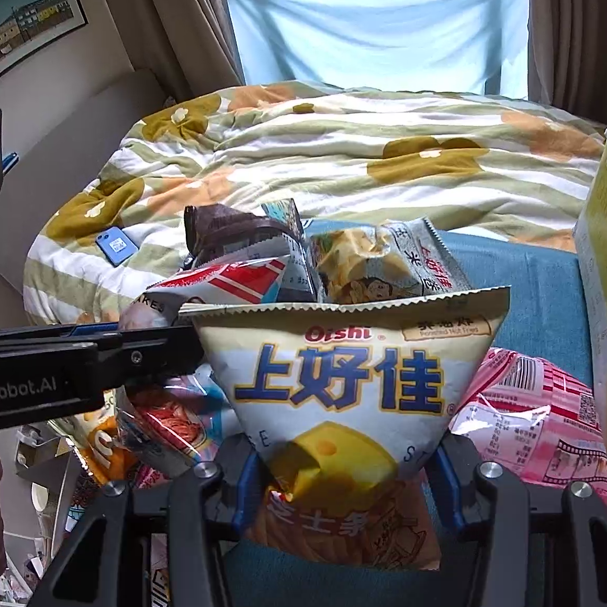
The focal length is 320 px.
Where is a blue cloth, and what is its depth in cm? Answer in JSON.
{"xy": [528, 284], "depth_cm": 22.4}
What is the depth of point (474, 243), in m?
0.255
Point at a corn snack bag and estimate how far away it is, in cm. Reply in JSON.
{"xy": [381, 268], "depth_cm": 17.5}
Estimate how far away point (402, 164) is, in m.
0.587
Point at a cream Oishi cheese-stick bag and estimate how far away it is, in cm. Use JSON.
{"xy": [350, 383], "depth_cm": 8.3}
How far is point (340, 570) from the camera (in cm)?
15.2
